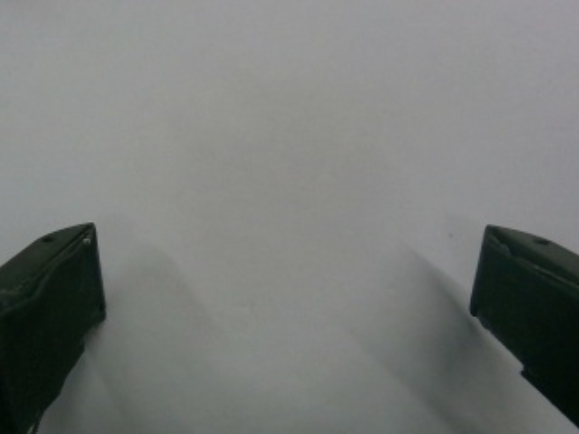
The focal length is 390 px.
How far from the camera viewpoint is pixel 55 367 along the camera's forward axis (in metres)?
0.064

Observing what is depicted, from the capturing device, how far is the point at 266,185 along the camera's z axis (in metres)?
0.117

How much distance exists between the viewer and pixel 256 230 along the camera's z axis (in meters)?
0.110

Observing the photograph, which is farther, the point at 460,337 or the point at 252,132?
the point at 252,132

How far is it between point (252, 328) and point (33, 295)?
52 mm

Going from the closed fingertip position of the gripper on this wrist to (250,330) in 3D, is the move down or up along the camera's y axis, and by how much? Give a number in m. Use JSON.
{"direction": "down", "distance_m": 0.022}

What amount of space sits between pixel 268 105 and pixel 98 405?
0.100 meters

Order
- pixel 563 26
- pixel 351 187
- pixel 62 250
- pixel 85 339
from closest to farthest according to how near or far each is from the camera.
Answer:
pixel 62 250 → pixel 85 339 → pixel 351 187 → pixel 563 26

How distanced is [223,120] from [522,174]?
3.82 inches

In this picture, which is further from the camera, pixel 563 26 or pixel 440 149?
pixel 563 26

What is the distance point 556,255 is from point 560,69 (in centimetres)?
12.2

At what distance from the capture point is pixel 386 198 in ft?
0.396

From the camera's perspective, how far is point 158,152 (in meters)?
0.118

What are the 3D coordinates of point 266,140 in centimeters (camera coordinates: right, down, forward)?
(-0.7, -2.5, 12.5)

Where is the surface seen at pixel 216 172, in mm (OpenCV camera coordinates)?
(-22, -13, 117)

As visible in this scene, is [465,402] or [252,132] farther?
[252,132]

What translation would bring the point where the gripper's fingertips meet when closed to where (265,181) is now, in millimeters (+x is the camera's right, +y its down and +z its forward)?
(-6, -17, 5)

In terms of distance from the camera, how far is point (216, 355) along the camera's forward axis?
0.304 ft

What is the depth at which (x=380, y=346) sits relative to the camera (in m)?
0.099

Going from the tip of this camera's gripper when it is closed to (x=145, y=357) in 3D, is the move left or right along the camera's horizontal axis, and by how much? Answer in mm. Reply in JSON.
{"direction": "left", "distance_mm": 32}

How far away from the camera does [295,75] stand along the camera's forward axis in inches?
5.56

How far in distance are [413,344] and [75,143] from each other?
11.2 cm

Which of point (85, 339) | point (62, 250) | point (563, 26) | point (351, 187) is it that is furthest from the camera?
point (563, 26)

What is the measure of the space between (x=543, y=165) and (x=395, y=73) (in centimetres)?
5.8

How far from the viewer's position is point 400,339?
0.101m

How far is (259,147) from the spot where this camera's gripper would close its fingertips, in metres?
0.031

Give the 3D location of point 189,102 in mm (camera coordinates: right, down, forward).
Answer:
(-34, -39, 129)
